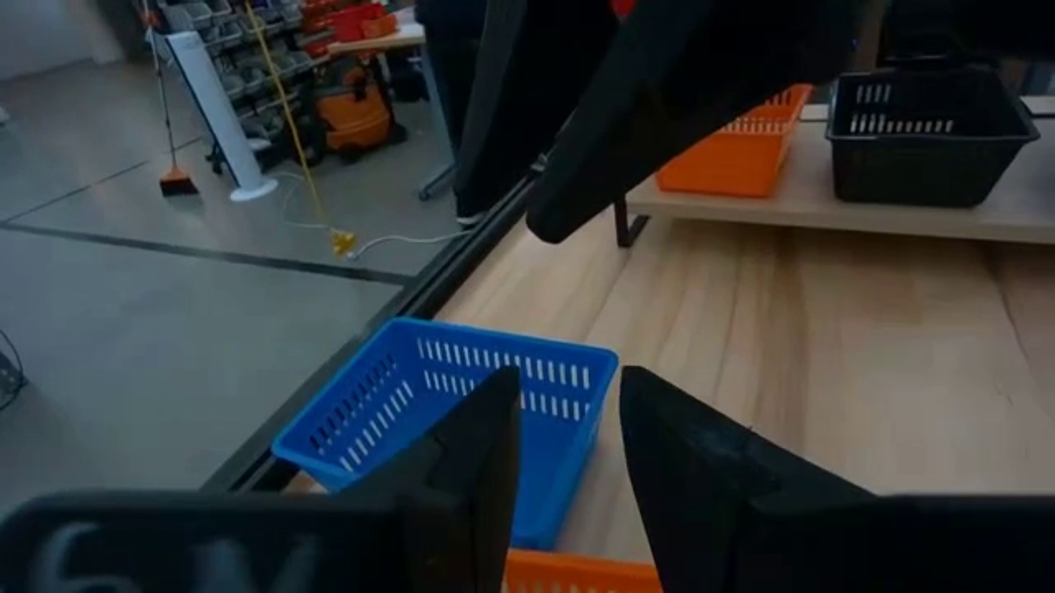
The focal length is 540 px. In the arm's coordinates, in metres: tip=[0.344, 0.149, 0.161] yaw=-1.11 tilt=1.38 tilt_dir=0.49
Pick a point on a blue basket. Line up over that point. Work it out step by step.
Blue basket: at (422, 363)
Spot straight below the gripper: below the image
Error right in the image ≈ -0.104 m
Error up in the image ≈ 0.193 m
Image right, in the arm's axes = (cos(yaw), sin(yaw)) = (cos(-1.11), sin(-1.11)) = (0.445, -0.896)
Image up, in the arm's axes = (-sin(yaw), cos(yaw)) = (0.896, 0.445)
Move = error right × image right + error up × image up = -0.104 × (0.445, -0.896) + 0.193 × (0.896, 0.445) = (0.127, 0.179) m
New position = tip + move = (0.344, 0.149) + (0.127, 0.179) = (0.471, 0.328) m
Length of the move = √(0.127² + 0.179²) = 0.219 m
Already lined up (within 0.02 m)? 0.219 ≥ 0.02, so no
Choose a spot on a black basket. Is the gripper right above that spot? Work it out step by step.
Black basket: at (932, 142)
Spot straight below the gripper: below the image
Error right in the image ≈ 0.241 m
Error up in the image ≈ 0.259 m
Image right, in the arm's axes = (cos(yaw), sin(yaw)) = (cos(-1.11), sin(-1.11)) = (0.445, -0.896)
Image up, in the arm's axes = (-sin(yaw), cos(yaw)) = (0.896, 0.445)
Move = error right × image right + error up × image up = 0.241 × (0.445, -0.896) + 0.259 × (0.896, 0.445) = (0.339, -0.101) m
New position = tip + move = (0.344, 0.149) + (0.339, -0.101) = (0.683, 0.048) m
Length of the move = √(0.339² + (-0.101)²) = 0.354 m
Lined up (within 0.02 m)? 0.354 ≥ 0.02, so no
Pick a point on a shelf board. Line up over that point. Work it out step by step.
Shelf board: at (1012, 216)
Spot straight below the gripper: below the image
Error right in the image ≈ 0.293 m
Error up in the image ≈ 0.243 m
Image right, in the arm's axes = (cos(yaw), sin(yaw)) = (cos(-1.11), sin(-1.11)) = (0.445, -0.896)
Image up, in the arm's axes = (-sin(yaw), cos(yaw)) = (0.896, 0.445)
Move = error right × image right + error up × image up = 0.293 × (0.445, -0.896) + 0.243 × (0.896, 0.445) = (0.348, -0.154) m
New position = tip + move = (0.344, 0.149) + (0.348, -0.154) = (0.692, -0.005) m
Length of the move = √(0.348² + (-0.154)²) = 0.381 m
Already lined up (within 0.02 m)? 0.381 ≥ 0.02, so no
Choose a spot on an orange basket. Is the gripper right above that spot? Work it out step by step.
Orange basket: at (731, 165)
Spot straight below the gripper: below the image
Error right in the image ≈ 0.133 m
Error up in the image ≈ 0.320 m
Image right, in the arm's axes = (cos(yaw), sin(yaw)) = (cos(-1.11), sin(-1.11)) = (0.445, -0.896)
Image up, in the arm's axes = (-sin(yaw), cos(yaw)) = (0.896, 0.445)
Move = error right × image right + error up × image up = 0.133 × (0.445, -0.896) + 0.320 × (0.896, 0.445) = (0.346, 0.023) m
New position = tip + move = (0.344, 0.149) + (0.346, 0.023) = (0.690, 0.172) m
Length of the move = √(0.346² + 0.023²) = 0.347 m
Lined up (within 0.02 m)? 0.347 ≥ 0.02, so no
